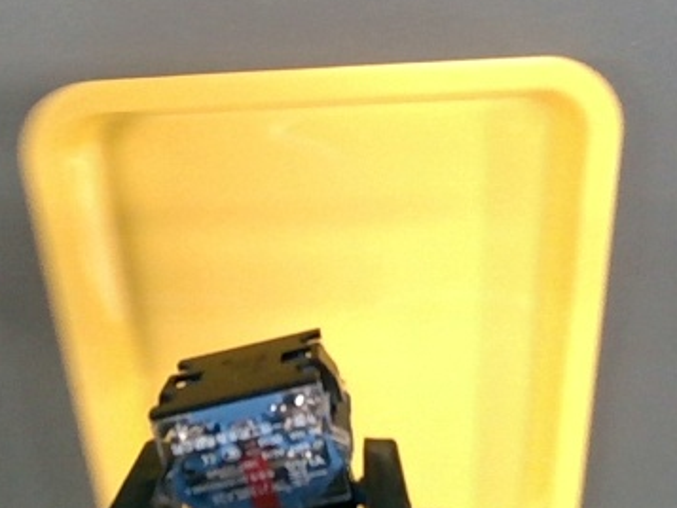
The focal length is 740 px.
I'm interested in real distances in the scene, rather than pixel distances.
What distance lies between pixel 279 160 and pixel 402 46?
7.8 cm

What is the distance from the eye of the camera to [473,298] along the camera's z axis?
387mm

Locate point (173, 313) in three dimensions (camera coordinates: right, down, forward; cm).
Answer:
(-8.8, 3.1, 38.6)

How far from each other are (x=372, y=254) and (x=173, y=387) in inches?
9.23

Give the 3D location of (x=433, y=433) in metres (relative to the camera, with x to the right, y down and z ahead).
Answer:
(0.053, 0.102, 0.424)

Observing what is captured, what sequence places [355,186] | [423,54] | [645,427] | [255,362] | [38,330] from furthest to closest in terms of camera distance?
[645,427], [38,330], [355,186], [423,54], [255,362]

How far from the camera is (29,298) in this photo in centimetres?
38.7

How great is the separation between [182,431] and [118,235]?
24.8 cm

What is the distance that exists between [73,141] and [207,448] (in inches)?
9.08

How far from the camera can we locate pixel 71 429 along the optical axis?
42.4cm

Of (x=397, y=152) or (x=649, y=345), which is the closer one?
(x=397, y=152)

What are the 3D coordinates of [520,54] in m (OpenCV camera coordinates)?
(0.083, -0.092, 0.337)

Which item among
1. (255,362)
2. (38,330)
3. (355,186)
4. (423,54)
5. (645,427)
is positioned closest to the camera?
(255,362)

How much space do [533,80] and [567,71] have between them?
0.57 inches

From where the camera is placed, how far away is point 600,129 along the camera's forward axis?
1.059ft

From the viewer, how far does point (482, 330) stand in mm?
395

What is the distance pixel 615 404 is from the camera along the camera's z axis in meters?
0.421

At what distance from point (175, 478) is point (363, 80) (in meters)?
0.214

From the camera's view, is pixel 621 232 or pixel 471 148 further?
pixel 621 232

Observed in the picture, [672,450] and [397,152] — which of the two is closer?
[397,152]

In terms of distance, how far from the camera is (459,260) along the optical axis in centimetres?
37.7

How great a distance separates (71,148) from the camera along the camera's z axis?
32.7 cm

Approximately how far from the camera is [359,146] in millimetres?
350
